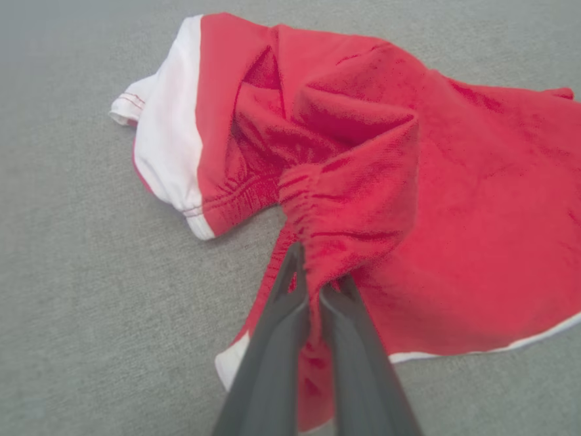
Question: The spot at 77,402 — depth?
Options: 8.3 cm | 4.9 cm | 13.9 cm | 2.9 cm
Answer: 13.9 cm

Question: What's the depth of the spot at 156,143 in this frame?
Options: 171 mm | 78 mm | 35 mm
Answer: 171 mm

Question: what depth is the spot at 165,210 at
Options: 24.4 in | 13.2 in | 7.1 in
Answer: 7.1 in

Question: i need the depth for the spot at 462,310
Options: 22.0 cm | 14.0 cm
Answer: 14.0 cm

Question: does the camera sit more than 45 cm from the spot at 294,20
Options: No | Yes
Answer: No

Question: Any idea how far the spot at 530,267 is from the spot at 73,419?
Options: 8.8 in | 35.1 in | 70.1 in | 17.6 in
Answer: 8.8 in

